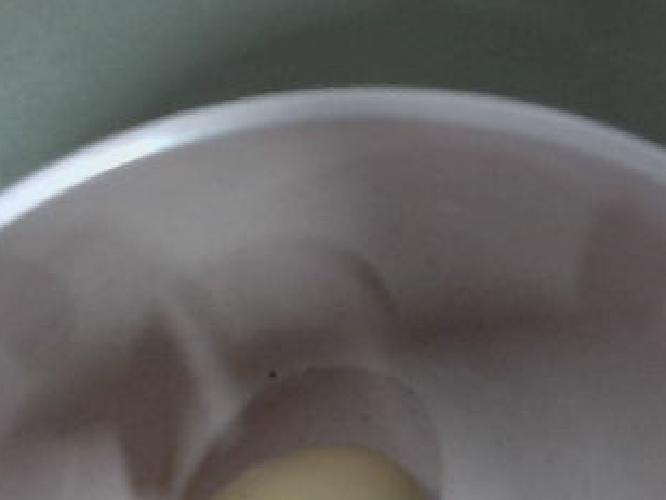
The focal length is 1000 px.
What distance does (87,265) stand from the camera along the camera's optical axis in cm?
13.3

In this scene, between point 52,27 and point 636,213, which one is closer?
point 636,213

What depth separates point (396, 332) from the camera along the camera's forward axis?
17.3 cm

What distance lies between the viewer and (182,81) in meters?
0.171

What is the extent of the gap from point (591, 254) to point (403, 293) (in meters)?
0.039

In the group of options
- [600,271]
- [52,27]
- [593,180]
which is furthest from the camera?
[52,27]

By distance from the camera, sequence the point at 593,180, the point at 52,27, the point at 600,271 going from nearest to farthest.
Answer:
the point at 593,180, the point at 600,271, the point at 52,27

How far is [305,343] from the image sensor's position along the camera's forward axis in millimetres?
174

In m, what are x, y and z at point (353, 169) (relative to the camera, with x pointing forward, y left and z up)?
(0.129, -0.003, 0.010)

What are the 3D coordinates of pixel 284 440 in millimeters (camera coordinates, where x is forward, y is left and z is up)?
(178, 9, -34)

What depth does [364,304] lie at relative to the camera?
170 millimetres

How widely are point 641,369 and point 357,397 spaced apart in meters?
0.048

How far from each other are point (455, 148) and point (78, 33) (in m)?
0.083

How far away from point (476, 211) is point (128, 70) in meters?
0.067

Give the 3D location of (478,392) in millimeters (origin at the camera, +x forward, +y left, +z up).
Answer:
(175, -25, -25)

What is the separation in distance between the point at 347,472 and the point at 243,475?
1.7 cm

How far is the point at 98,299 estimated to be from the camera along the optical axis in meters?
0.147

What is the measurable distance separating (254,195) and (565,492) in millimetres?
81

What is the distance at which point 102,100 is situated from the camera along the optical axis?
17.1 cm

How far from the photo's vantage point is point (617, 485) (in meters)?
0.169

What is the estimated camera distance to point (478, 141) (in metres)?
0.110

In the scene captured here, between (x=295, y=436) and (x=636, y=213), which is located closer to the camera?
(x=636, y=213)

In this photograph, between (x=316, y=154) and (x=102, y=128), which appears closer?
(x=316, y=154)
